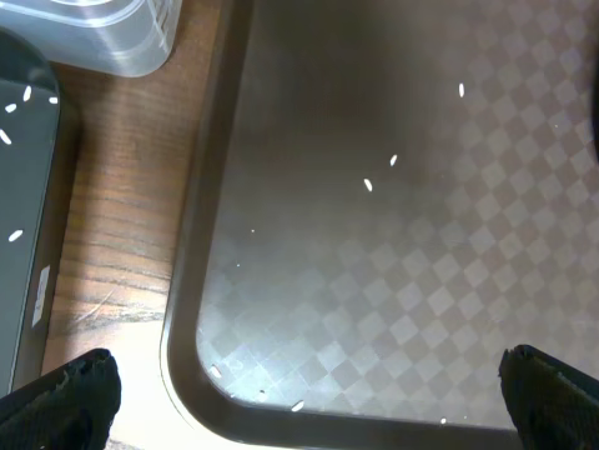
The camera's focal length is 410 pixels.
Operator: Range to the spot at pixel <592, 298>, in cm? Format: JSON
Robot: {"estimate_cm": 22.4}
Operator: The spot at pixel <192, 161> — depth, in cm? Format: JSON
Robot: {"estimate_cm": 18.8}
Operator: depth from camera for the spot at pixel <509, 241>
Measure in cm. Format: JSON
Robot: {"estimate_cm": 21.4}
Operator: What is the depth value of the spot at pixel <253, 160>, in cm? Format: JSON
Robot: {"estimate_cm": 19.2}
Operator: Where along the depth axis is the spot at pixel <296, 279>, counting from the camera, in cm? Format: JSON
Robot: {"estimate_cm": 19.7}
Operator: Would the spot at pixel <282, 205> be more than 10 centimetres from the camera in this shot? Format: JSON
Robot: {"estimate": true}
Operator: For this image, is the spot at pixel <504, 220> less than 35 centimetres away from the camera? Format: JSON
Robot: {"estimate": true}
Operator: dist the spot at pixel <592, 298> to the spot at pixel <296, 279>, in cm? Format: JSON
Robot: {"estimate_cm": 17.0}
